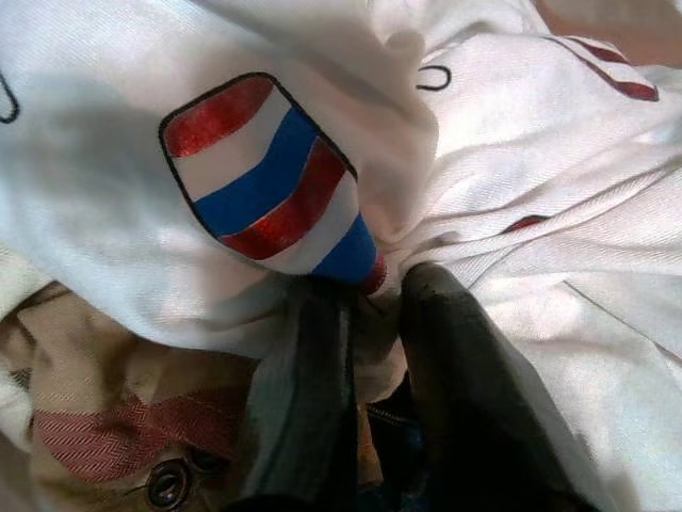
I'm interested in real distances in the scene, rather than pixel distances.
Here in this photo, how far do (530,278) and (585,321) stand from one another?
2.3cm

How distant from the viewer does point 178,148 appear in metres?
0.066

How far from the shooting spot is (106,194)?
78 mm

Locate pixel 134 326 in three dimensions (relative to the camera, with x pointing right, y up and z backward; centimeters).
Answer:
(-4.2, -1.6, -8.9)

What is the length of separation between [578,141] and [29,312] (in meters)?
0.131

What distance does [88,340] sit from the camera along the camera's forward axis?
0.086 metres

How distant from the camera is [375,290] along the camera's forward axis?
0.084 m

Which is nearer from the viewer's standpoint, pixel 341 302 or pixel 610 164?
pixel 341 302

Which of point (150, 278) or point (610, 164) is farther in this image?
point (610, 164)

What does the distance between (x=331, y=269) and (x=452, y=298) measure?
0.022 metres

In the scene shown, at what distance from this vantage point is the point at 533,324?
0.112 m

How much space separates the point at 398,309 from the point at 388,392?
0.019 m

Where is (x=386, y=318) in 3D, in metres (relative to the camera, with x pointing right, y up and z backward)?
(0.009, -0.014, -0.088)

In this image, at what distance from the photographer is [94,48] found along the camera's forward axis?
0.228 ft

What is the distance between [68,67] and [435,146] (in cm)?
6.9

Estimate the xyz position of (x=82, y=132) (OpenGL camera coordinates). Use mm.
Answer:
(-44, 20, -74)

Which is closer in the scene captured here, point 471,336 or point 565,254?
point 471,336

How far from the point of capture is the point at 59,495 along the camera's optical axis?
0.291ft

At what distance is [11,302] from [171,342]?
0.033 meters

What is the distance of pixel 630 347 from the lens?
11.3 cm

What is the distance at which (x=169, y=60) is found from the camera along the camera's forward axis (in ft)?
0.237
